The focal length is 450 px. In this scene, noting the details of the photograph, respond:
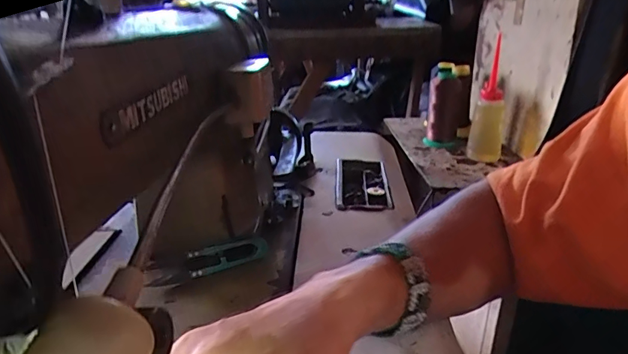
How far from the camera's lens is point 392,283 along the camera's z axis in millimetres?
282

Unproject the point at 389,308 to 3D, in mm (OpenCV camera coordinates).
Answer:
(46, 80, 277)

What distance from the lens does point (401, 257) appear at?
0.30 meters

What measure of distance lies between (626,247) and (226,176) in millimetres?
284

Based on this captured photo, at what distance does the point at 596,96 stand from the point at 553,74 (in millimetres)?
65

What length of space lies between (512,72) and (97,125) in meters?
0.73

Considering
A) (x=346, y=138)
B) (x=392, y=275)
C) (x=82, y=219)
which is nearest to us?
(x=82, y=219)

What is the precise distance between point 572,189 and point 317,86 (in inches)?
63.74

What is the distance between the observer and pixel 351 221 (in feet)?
1.55

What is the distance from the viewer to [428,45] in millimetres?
1616

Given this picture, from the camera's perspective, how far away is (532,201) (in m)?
0.33

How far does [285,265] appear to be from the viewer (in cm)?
39.3

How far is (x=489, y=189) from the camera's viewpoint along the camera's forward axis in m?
0.38

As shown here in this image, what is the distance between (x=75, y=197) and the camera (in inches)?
7.97

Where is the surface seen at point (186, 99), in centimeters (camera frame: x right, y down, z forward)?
(-7.2, -4.3, 25.4)

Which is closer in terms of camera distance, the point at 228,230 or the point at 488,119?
the point at 228,230

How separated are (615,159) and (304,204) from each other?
0.30 m

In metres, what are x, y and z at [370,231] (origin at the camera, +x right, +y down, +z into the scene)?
(0.058, 0.056, 0.464)

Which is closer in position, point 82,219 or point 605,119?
point 82,219

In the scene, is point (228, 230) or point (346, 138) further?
point (346, 138)

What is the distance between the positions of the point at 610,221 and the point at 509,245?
0.263 feet

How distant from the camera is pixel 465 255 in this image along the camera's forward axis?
12.87 inches

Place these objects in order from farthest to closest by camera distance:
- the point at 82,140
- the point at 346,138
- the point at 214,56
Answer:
the point at 346,138 > the point at 214,56 > the point at 82,140
